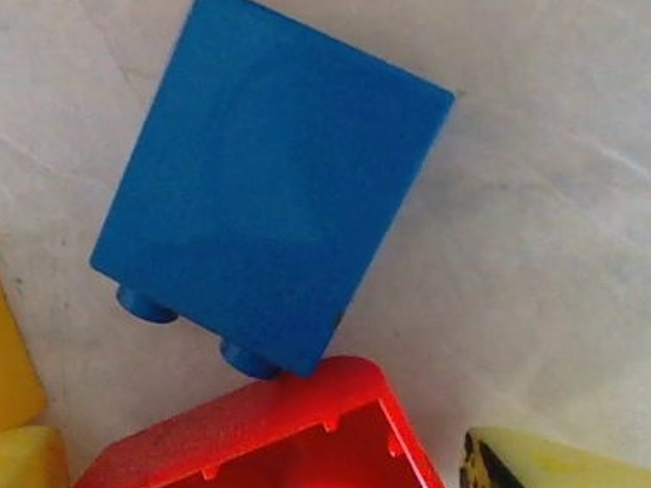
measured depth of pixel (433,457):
10.1 cm
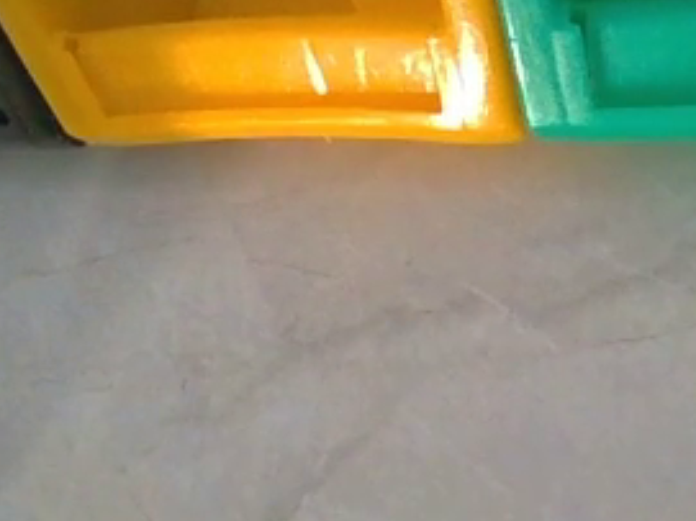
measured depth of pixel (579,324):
22.6 cm
